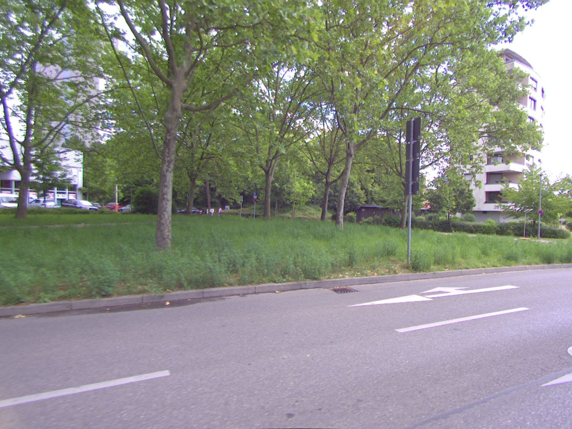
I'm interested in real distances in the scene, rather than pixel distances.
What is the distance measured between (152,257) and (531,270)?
1041cm

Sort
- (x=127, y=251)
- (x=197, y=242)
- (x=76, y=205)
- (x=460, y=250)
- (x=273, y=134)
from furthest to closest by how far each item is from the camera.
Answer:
(x=76, y=205), (x=460, y=250), (x=197, y=242), (x=273, y=134), (x=127, y=251)

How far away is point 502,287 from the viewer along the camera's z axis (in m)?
7.53

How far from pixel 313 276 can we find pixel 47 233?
33.9ft

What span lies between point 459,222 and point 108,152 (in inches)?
1365

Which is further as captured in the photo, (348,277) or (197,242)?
(197,242)

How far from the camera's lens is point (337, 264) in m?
8.71

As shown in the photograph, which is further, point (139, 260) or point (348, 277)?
point (348, 277)

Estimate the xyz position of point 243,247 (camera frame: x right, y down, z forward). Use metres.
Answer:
(-1.18, 0.89, 9.94)

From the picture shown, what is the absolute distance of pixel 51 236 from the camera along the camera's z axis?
35.7ft

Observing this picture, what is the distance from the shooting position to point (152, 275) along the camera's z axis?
22.9 ft

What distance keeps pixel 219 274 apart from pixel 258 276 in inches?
33.1

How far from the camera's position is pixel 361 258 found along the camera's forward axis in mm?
9375

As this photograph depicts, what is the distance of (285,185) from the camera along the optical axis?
143 ft

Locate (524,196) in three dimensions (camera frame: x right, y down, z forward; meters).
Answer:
(23.49, -1.75, 33.55)

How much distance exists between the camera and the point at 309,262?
8.06 m

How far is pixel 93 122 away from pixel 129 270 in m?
19.7

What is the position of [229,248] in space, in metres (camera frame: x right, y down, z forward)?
(-1.24, 0.72, 7.82)

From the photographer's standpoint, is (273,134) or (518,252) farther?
(518,252)

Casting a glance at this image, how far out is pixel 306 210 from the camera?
56652 mm

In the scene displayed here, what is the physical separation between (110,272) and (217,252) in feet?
8.08

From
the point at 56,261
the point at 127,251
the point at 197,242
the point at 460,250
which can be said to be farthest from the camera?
the point at 460,250

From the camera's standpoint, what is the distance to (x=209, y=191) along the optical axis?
61813 millimetres
